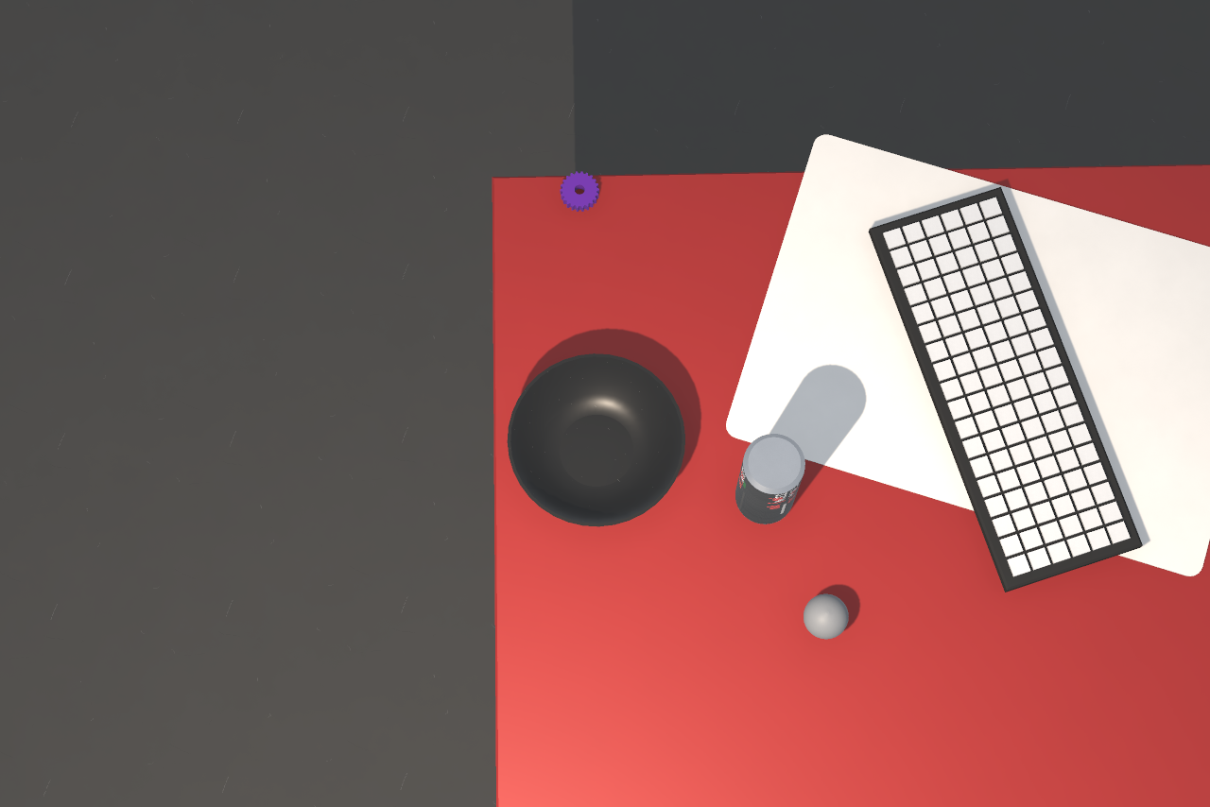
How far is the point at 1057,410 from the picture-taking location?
213.1 cm

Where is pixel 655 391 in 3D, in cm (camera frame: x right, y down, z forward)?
(4.6, -1.1, 211.5)

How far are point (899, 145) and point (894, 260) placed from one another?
0.717 meters

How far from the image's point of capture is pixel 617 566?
6.925 ft

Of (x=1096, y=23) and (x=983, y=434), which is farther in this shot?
(x=1096, y=23)

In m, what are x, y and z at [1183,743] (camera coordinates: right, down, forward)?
(0.509, 0.299, 2.070)

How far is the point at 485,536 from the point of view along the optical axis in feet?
8.959

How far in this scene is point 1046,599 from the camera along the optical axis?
6.899ft

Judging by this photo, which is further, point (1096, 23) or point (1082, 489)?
point (1096, 23)

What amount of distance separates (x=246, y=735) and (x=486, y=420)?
0.456 metres

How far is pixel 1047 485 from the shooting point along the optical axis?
6.925ft

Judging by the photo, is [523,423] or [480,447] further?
[480,447]

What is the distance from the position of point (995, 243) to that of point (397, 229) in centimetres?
89.9

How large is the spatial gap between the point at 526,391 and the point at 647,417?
0.115m

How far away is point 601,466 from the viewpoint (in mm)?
2130

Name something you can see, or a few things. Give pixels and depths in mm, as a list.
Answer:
- can (769, 478): 1994 mm
- ball (825, 616): 2059 mm

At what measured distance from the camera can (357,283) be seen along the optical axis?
280.8 centimetres

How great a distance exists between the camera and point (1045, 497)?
2.108 meters
